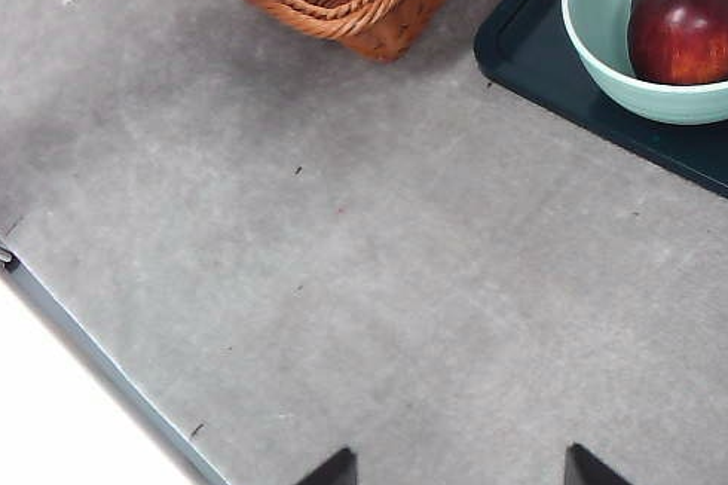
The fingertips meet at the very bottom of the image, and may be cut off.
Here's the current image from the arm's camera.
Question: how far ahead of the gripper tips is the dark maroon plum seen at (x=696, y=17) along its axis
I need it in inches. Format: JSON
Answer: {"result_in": 8.3}

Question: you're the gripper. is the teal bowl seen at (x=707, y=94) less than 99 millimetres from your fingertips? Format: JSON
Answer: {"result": false}

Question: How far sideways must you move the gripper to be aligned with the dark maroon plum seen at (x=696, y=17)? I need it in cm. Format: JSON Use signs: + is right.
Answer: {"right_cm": 10.2}

